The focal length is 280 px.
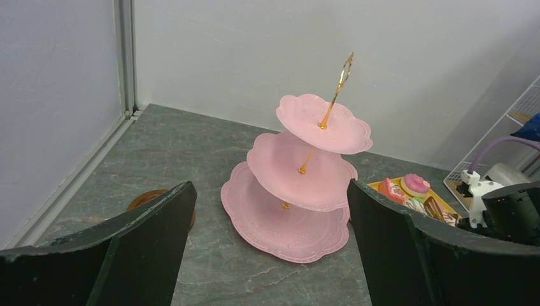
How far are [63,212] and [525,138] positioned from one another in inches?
34.64

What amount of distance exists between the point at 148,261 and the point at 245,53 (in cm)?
63.6

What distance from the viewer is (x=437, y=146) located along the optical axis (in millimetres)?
823

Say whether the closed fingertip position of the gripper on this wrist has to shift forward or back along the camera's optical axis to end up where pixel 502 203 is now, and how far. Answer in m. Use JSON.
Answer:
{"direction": "forward", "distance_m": 0.182}

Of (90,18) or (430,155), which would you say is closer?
(90,18)

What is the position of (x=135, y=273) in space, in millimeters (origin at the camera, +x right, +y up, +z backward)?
(-42, -37, -83)

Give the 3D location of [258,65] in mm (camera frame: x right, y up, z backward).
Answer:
(-38, 218, -680)

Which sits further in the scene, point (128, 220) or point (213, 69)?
point (213, 69)

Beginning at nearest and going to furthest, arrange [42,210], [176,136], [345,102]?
[42,210]
[176,136]
[345,102]

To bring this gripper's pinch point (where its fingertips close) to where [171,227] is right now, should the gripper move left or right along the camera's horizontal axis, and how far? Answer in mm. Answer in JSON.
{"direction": "left", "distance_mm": 40}

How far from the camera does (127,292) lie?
79mm

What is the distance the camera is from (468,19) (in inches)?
24.23

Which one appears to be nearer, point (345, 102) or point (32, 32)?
point (32, 32)

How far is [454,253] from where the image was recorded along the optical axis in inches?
2.46

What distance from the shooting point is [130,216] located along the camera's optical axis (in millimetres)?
94

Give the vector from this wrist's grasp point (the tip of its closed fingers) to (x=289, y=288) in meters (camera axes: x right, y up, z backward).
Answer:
(0.025, -0.191, -0.277)

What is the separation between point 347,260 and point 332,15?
51.7 cm

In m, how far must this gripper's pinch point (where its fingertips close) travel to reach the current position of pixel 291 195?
0.29

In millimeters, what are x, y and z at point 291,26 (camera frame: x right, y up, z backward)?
(39, 291, -627)

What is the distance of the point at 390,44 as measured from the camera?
0.65m

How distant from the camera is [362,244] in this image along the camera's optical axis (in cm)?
12.5

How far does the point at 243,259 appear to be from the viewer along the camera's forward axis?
445mm

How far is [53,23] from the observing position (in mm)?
413

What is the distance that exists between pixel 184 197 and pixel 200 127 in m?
0.60

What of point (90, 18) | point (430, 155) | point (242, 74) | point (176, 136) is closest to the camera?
point (90, 18)

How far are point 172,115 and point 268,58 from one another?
0.28m

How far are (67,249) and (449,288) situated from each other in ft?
0.29
